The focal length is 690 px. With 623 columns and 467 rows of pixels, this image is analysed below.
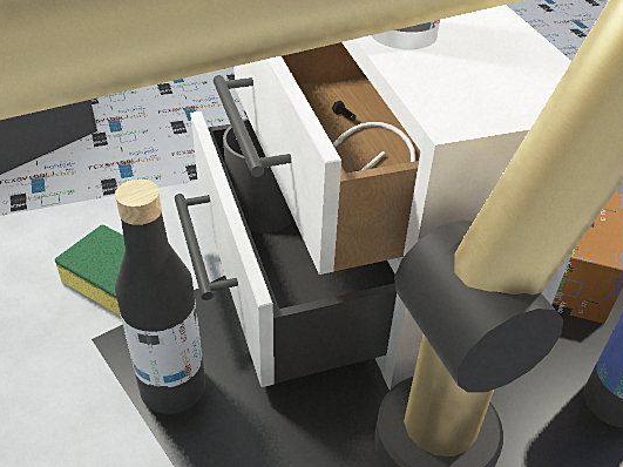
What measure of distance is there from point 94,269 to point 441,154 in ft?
1.319

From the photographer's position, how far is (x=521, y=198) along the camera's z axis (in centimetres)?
40.6

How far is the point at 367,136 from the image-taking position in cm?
68.4

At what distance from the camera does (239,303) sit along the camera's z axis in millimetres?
651

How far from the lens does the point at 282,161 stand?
1.830 ft

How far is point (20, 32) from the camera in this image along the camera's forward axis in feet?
0.750

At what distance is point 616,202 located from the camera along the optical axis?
2.414 feet

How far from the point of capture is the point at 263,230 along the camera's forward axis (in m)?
0.767

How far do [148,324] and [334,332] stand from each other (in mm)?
162

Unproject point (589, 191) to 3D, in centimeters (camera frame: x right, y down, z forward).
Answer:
(15.9, -2.4, 38.9)

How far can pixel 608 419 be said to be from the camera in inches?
24.38

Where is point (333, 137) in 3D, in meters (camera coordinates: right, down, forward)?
(0.022, -0.095, 0.681)

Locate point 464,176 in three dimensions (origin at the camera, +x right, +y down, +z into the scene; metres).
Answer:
(0.108, -0.040, 0.482)

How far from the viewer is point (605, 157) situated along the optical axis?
0.376 m

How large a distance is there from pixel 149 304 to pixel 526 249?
280 millimetres
